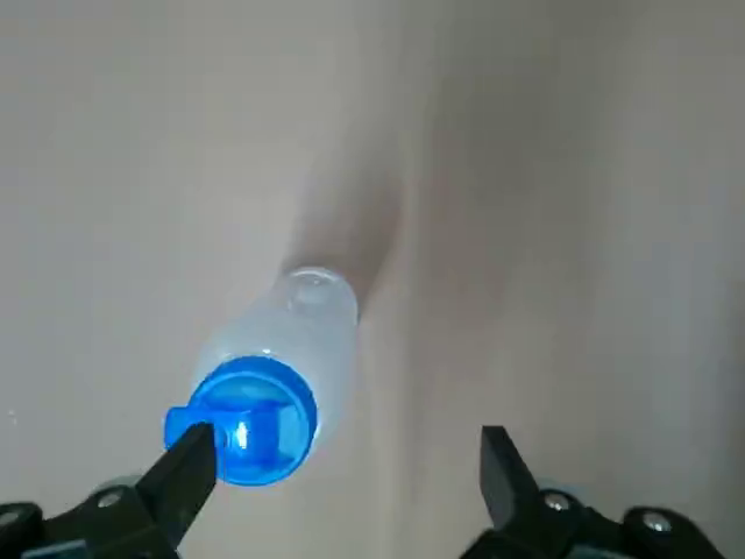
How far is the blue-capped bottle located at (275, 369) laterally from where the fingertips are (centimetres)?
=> left by 4.2 cm
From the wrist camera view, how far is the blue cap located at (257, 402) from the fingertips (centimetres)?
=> roughly 7.2 cm
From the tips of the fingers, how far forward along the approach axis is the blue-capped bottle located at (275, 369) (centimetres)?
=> roughly 6.6 cm
